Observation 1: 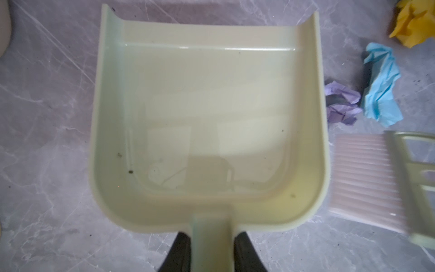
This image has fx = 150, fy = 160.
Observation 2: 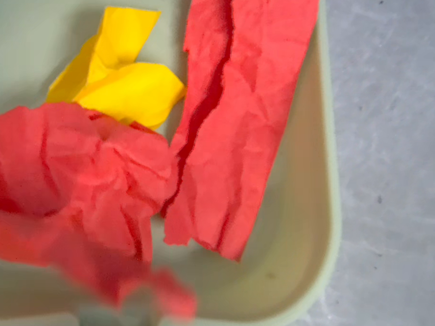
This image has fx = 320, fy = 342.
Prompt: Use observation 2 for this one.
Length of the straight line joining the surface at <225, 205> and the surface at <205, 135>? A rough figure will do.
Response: 2cm

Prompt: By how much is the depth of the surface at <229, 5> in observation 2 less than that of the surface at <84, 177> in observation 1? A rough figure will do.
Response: 6cm

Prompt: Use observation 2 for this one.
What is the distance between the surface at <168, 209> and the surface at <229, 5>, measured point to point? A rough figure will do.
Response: 6cm

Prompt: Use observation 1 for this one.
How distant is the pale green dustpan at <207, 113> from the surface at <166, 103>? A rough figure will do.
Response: 3cm

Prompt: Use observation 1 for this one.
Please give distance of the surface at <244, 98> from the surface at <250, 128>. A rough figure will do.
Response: 2cm

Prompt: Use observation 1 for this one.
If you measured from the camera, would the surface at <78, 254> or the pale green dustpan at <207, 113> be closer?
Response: The pale green dustpan at <207, 113>

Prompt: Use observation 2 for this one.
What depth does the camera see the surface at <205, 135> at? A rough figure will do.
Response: 10cm

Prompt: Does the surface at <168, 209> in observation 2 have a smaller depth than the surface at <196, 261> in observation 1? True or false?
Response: False

